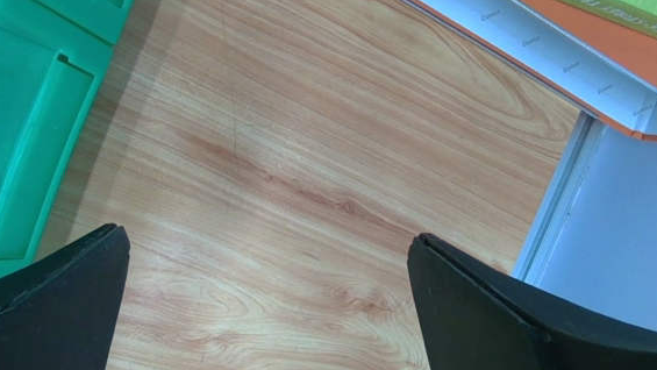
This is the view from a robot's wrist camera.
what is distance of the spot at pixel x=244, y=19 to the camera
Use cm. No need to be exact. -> The camera is 27 cm from the spot at pixel x=244, y=19.
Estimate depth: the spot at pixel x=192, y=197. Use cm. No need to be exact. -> About 28 cm from the camera.
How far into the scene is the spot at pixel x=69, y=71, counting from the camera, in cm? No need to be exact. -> The spot at pixel x=69, y=71 sits about 20 cm away.
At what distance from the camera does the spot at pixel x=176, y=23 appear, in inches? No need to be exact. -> 10 in or so.
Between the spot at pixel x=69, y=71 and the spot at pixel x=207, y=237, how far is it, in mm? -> Somewhere around 120 mm.
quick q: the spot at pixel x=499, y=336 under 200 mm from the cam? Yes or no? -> Yes
